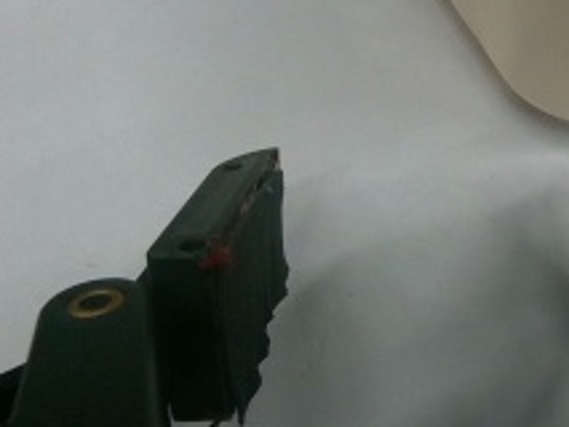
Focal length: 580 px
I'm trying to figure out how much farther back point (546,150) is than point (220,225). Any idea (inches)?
1.8 in.
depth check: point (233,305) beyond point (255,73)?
No.
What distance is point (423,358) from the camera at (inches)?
4.4 in.
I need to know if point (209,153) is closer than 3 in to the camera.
No.
